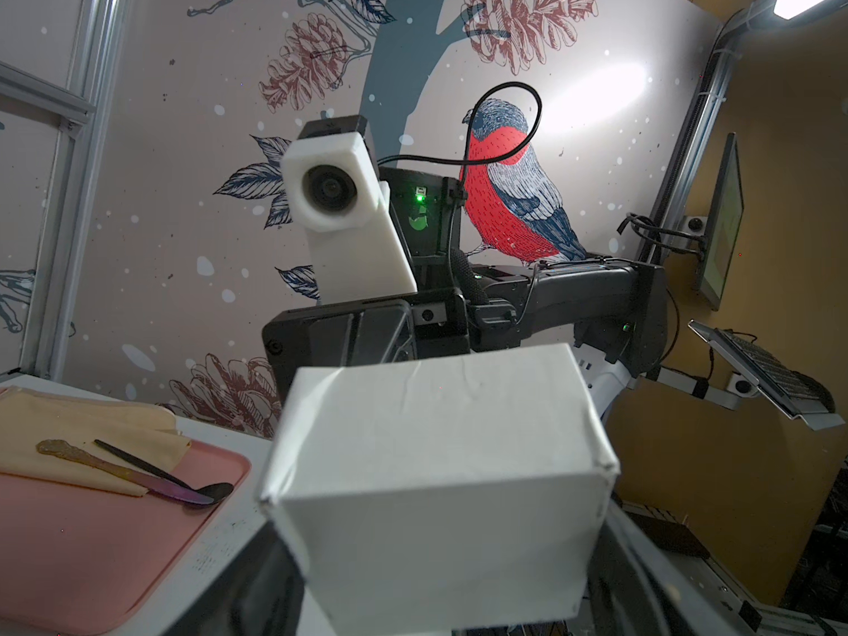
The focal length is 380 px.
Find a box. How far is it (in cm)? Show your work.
Location: (441, 476)
Edges: (265, 509), (616, 476)
Apparent size = √((616 - 265)² + (509 - 476)²) = 353 px
Real size ≈ 6.7 cm
Depth = focal length · real size / apparent size = 380 · 6.7 / 353 = 7.2 cm
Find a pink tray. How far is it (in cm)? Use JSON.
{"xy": [50, 554], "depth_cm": 36.9}
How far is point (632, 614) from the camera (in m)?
0.071
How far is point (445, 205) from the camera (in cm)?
26.4
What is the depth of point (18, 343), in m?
0.634
